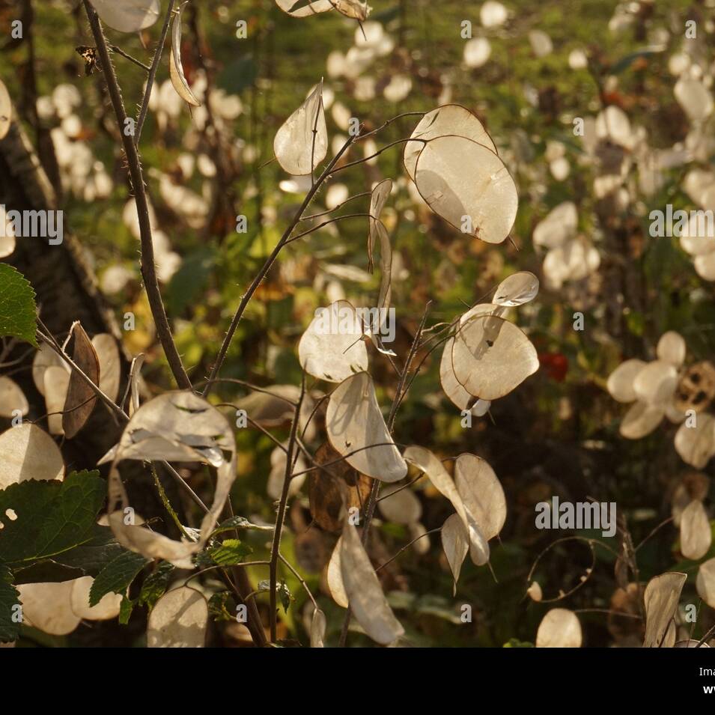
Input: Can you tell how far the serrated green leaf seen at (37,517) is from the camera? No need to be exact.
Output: Approximately 66 cm
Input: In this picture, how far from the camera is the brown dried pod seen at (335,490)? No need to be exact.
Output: Approximately 63 cm
